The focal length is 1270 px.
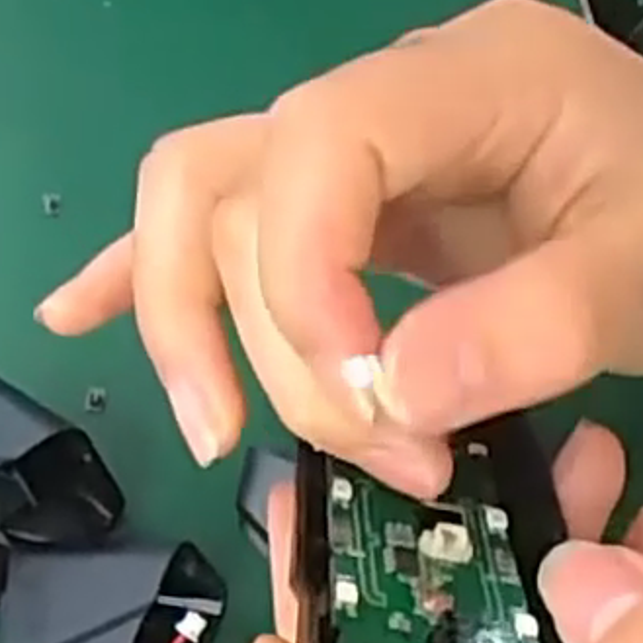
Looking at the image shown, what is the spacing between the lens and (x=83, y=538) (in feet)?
0.950

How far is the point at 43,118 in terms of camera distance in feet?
1.133

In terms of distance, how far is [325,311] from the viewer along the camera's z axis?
0.176 m

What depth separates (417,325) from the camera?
0.179 metres

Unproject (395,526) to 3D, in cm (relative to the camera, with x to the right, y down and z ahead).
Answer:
(1.1, 3.2, 20.2)

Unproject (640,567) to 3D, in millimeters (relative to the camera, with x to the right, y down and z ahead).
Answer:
(44, 35, 182)

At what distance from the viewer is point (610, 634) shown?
0.573ft

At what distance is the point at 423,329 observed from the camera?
17.9 cm

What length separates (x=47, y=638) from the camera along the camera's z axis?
0.251m

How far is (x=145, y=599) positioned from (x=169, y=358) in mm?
66

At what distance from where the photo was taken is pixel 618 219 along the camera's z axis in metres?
0.200

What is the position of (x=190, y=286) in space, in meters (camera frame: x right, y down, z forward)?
(-0.021, -0.006, 0.203)

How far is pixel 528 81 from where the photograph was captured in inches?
7.72
